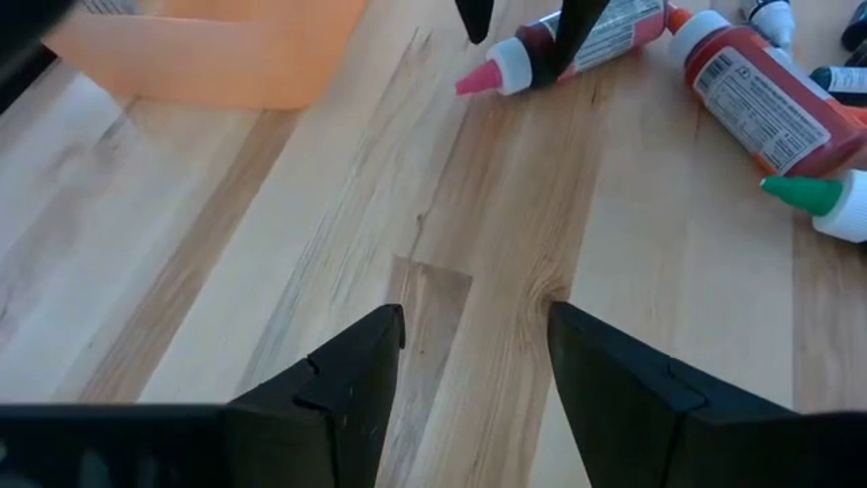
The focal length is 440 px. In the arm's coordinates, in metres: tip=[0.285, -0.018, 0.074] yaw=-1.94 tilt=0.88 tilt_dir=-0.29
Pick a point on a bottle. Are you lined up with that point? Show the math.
Bottle: at (802, 134)
Going straight down, the gripper lands at: (480, 395)
Error right in the image ~ 0.140 m
Error up in the image ~ 0.094 m
Image right, in the arm's axes = (cos(yaw), sin(yaw)) = (cos(-1.94), sin(-1.94)) = (-0.361, -0.933)
Image up, in the arm's axes = (-sin(yaw), cos(yaw)) = (0.933, -0.361)
Move = error right * image right + error up * image up = 0.140 * (-0.361, -0.933) + 0.094 * (0.933, -0.361) = (0.037, -0.165) m
Target = tip + move = (0.285, -0.018) + (0.037, -0.165) = (0.322, -0.183) m
Distance to move = sqrt(0.037**2 + (-0.165)**2) = 0.169 m
Lined up (within 0.02 m)? 0.169 >= 0.02, so no
